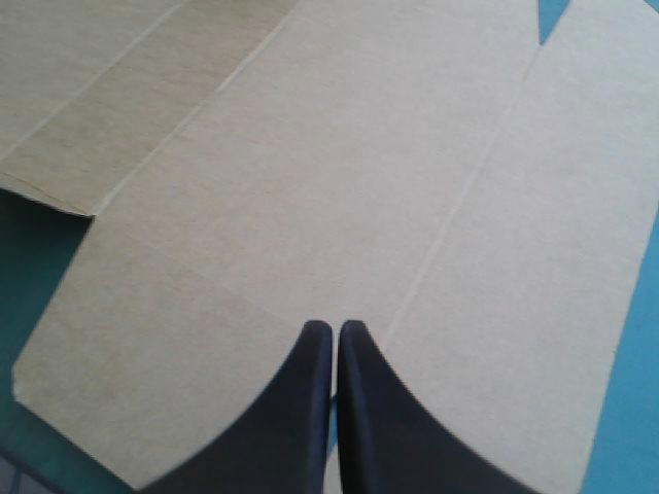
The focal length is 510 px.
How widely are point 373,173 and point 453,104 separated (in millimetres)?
84

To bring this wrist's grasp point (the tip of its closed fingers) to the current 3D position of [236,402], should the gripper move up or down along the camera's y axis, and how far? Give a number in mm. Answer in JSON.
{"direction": "down", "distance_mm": 55}

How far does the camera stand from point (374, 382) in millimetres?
90

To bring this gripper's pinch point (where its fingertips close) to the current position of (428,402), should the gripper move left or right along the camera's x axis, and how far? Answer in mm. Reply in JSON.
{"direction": "right", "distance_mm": 47}

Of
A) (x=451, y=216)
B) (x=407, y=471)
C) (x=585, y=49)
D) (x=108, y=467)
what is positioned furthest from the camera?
(x=585, y=49)

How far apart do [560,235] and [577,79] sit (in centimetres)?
13.4

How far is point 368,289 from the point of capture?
0.276 meters

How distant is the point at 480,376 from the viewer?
249 millimetres

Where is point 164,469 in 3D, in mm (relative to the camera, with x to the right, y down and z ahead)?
(-74, 111, 231)

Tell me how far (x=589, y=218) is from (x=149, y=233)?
257mm

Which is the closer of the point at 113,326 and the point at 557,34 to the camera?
the point at 113,326

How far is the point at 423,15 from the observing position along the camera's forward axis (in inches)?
16.01

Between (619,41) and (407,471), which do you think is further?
(619,41)

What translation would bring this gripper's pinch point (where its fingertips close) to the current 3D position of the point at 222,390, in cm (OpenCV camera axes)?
(-5.3, 5.0, 12.7)

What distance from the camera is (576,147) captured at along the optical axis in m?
0.327

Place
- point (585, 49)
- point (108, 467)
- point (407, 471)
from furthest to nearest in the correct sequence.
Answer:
point (585, 49)
point (108, 467)
point (407, 471)

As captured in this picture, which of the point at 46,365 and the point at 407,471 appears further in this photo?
the point at 46,365

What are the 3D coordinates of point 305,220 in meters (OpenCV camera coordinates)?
(-0.014, -0.001, 0.302)

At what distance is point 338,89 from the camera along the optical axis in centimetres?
36.4

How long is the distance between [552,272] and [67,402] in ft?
0.847

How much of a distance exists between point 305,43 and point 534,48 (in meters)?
0.171

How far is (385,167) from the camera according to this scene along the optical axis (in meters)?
0.324

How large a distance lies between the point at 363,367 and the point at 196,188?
0.246 metres

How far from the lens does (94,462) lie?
0.234m

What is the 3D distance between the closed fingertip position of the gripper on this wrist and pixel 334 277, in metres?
0.159

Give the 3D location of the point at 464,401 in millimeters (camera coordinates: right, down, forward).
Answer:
(65, 85, 243)

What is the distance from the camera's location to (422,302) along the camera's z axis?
0.271 meters
